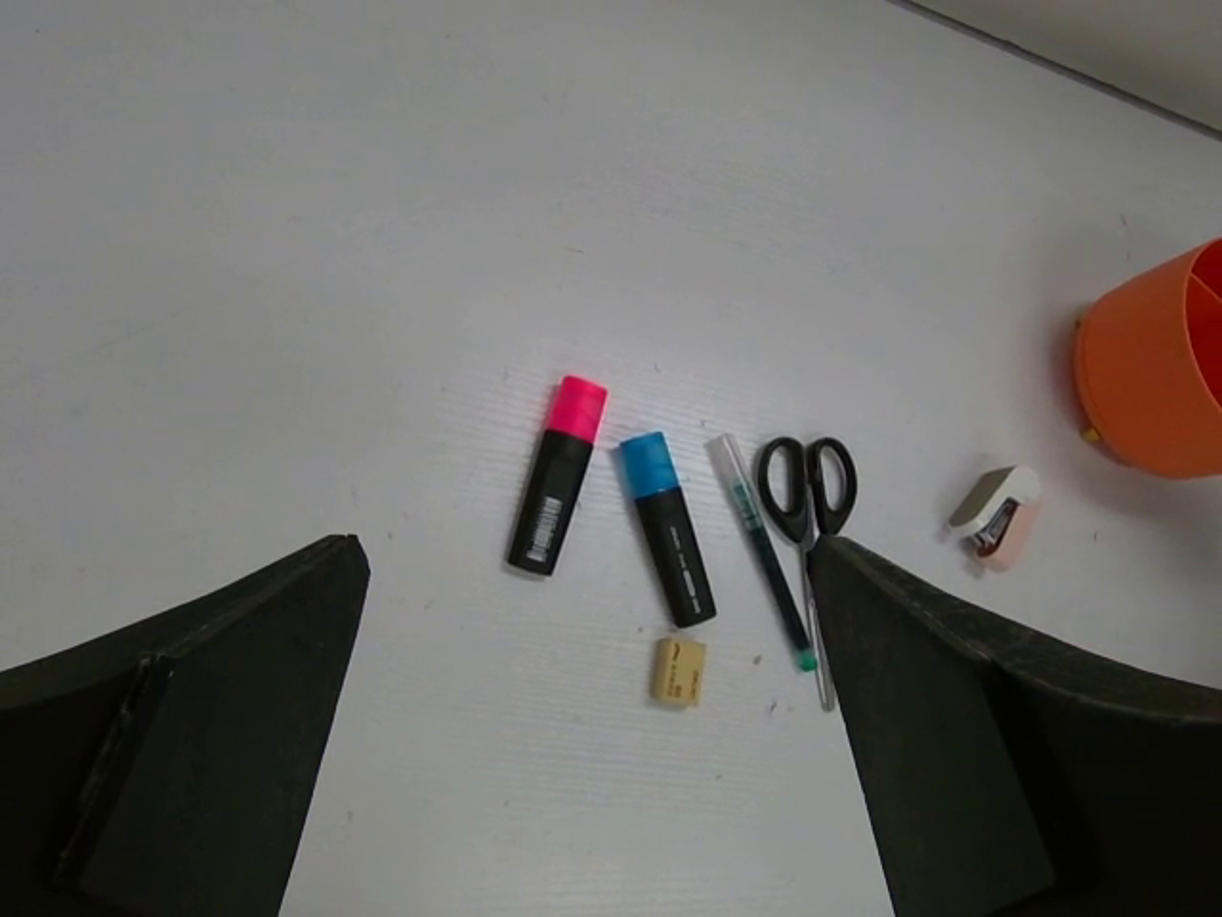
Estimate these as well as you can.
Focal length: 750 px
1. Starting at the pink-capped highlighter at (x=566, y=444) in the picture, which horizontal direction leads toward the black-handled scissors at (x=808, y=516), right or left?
Right
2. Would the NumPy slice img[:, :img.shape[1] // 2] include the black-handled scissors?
No
